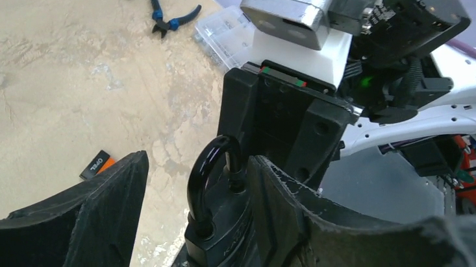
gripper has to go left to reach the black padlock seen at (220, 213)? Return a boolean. false
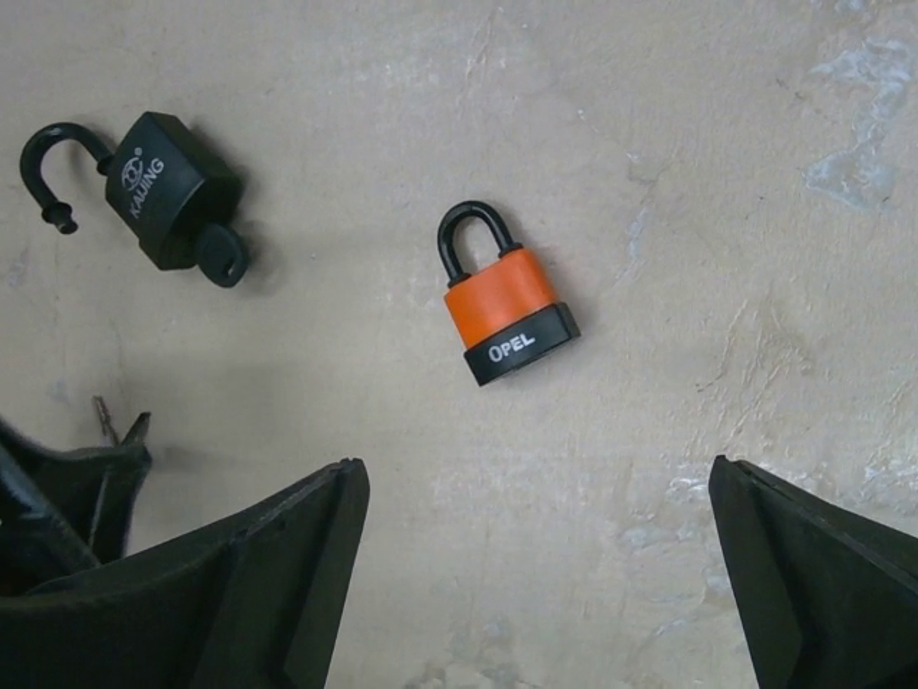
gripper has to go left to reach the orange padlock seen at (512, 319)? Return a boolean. true
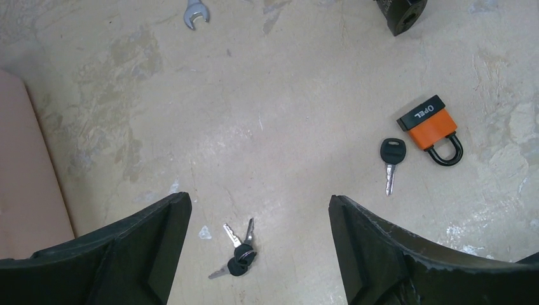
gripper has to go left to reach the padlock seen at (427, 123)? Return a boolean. false
